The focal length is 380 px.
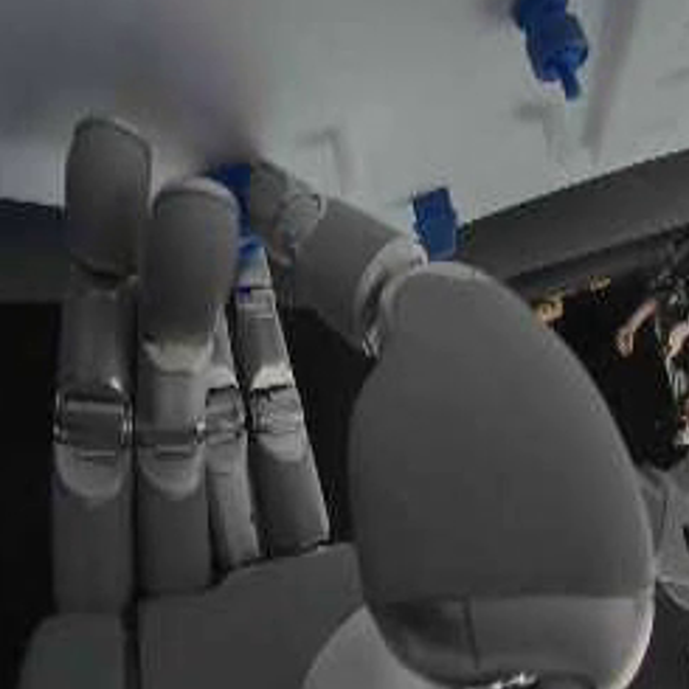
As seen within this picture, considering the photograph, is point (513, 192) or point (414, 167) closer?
point (414, 167)

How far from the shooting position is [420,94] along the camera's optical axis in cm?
9.9

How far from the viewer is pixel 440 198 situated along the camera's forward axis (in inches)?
6.57

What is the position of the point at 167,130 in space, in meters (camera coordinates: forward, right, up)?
(0.087, -0.047, 0.045)

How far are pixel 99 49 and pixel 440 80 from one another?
8.5 centimetres

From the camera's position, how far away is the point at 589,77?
9.6cm

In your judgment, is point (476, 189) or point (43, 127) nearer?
point (43, 127)

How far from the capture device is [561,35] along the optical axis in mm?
63

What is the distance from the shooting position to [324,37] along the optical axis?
0.073 meters

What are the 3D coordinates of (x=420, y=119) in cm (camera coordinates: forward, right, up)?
(11.2, 2.5, 5.7)

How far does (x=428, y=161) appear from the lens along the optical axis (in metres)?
0.141

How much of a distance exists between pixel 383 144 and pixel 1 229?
15.3 centimetres

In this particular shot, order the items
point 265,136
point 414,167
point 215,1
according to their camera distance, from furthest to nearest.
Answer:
point 414,167 → point 265,136 → point 215,1

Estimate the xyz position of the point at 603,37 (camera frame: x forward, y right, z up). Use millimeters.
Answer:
(78, 73, 67)

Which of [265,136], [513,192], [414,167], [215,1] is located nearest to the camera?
[215,1]

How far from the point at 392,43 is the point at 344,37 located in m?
0.012

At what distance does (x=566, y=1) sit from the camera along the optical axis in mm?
63

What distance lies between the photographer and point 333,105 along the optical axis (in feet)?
0.317

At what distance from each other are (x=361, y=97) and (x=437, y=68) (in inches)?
0.85

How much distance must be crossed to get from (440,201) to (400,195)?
0.060 ft

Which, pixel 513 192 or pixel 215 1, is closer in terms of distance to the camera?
pixel 215 1

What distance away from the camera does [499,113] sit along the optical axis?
4.51 inches

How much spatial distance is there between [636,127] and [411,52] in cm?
11.8
